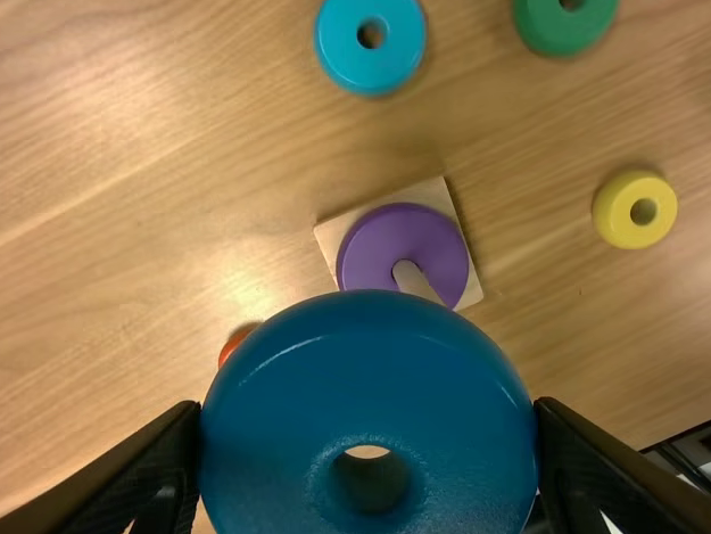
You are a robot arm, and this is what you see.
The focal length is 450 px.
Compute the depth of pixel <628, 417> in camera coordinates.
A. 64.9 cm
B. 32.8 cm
B
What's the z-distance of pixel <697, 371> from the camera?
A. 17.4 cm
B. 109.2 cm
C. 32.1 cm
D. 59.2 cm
C
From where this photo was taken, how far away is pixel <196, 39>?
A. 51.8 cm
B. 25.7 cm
B
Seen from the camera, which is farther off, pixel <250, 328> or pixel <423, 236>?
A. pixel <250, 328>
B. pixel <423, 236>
A
